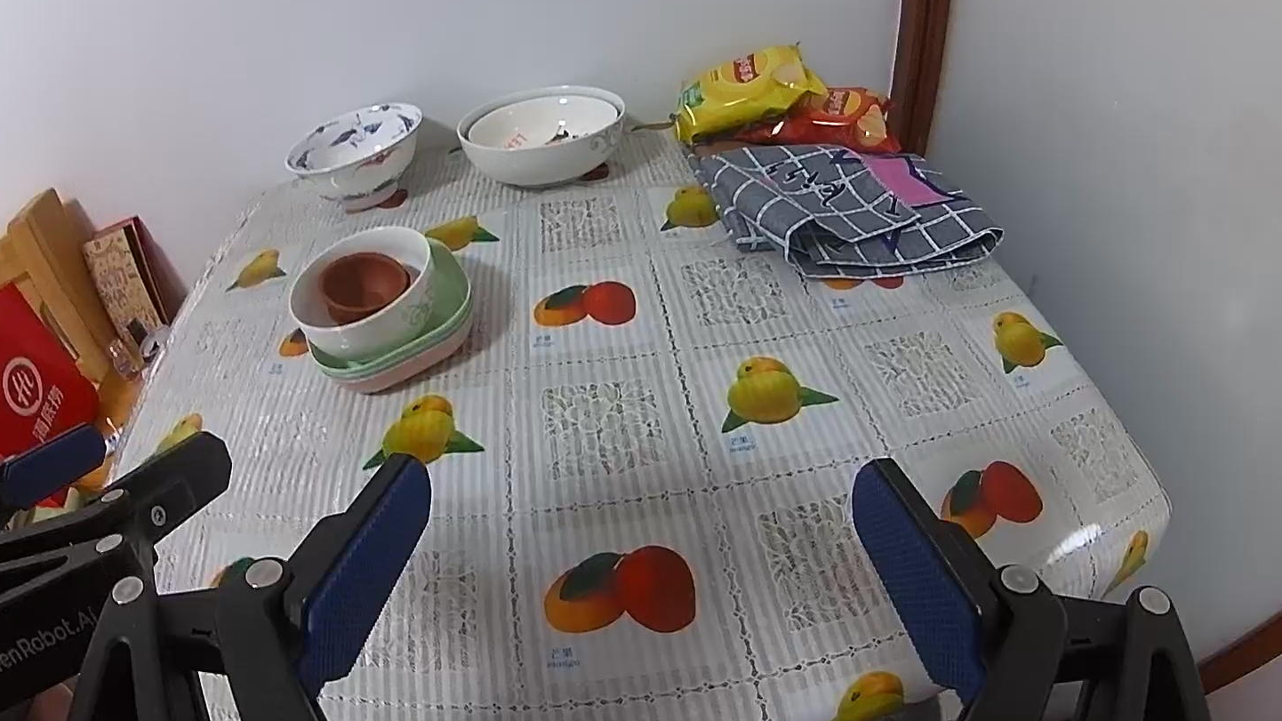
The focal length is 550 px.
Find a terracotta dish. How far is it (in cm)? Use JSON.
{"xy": [356, 284], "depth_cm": 39.6}
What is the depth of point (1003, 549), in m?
0.27
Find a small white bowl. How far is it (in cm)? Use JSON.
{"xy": [574, 116], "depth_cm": 66.3}
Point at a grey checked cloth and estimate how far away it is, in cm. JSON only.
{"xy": [841, 212], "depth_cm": 49.8}
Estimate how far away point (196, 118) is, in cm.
57.8
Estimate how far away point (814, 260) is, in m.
0.45
